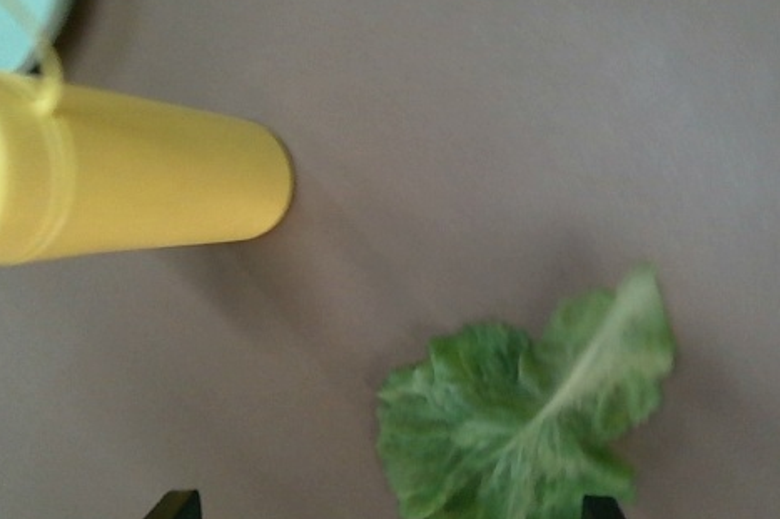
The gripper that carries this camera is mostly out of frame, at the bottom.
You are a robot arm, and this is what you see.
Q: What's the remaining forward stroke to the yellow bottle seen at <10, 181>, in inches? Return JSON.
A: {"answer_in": 1.4}
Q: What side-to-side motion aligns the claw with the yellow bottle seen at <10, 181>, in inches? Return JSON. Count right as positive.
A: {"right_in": -4.5}
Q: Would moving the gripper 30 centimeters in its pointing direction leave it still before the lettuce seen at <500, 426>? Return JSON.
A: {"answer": false}
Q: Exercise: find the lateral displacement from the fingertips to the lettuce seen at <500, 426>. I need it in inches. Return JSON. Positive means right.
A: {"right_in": 1.6}
